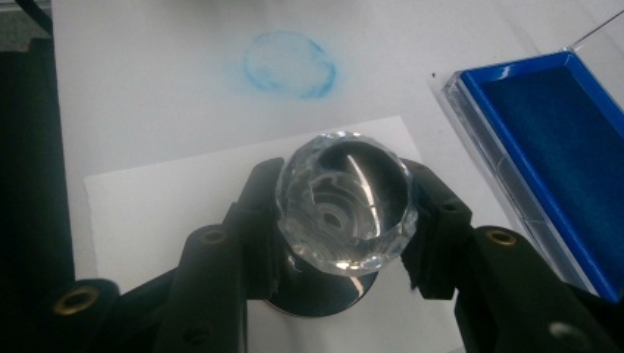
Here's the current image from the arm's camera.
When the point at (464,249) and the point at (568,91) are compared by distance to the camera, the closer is the point at (464,249).
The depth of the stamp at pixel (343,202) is 3 inches.
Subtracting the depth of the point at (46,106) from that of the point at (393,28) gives 2 inches.
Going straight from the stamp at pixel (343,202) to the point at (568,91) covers 7 inches.
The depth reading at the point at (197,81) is 6 inches.
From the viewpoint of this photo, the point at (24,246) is 5 inches away.
